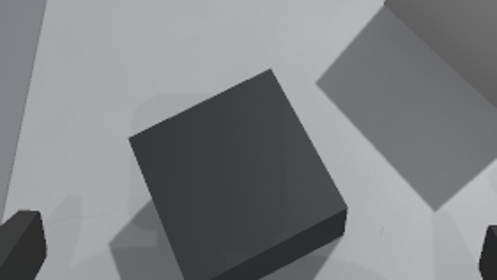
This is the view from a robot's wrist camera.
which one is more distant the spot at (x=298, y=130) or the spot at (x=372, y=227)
The spot at (x=372, y=227) is deeper.

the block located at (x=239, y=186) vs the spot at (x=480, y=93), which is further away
The spot at (x=480, y=93) is the more distant one.

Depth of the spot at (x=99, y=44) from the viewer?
179 mm or so.

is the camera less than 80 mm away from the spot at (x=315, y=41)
no

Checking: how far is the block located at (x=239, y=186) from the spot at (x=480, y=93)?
About 81 mm.

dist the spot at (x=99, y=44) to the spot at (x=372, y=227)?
Around 102 mm.

